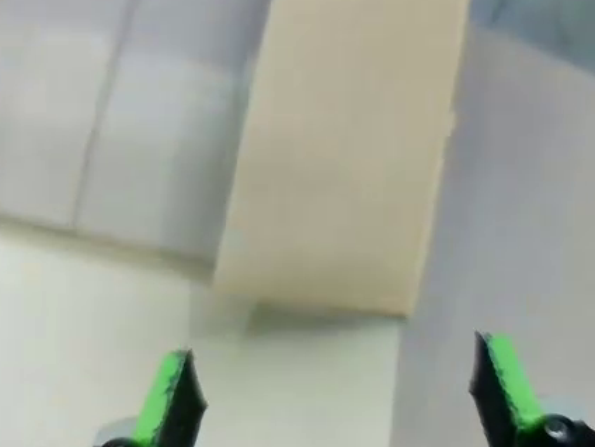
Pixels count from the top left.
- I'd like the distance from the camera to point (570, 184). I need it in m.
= 0.426
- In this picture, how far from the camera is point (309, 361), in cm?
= 28.1
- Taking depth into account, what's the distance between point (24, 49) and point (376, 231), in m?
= 0.308
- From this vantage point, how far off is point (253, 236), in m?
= 0.247
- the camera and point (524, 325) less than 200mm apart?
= Nope
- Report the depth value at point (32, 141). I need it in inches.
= 14.0
